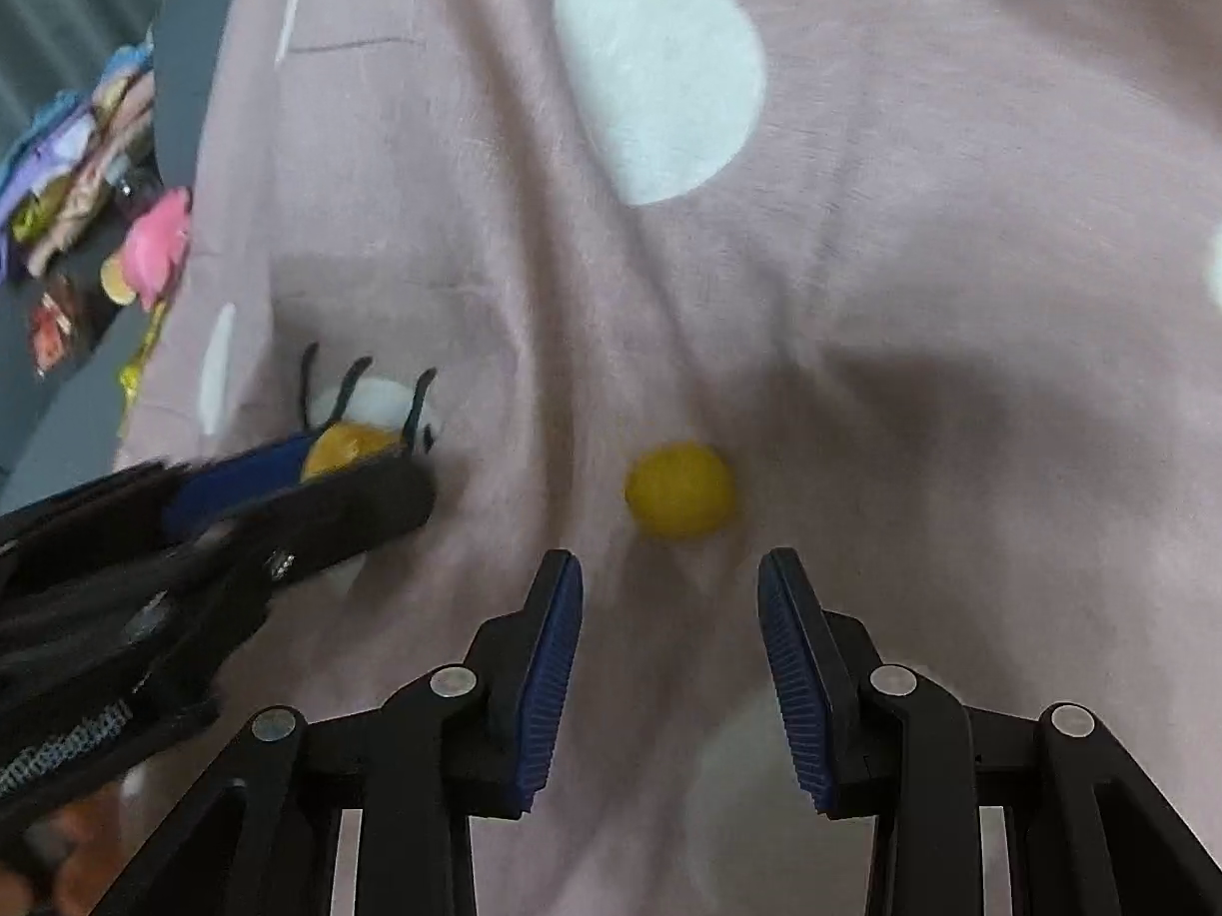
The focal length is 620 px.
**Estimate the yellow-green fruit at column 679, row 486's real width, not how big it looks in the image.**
2.6 centimetres

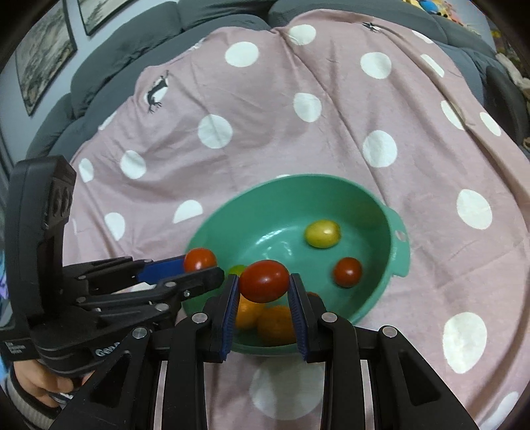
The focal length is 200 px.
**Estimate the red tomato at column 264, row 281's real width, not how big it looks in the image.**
2.9 centimetres

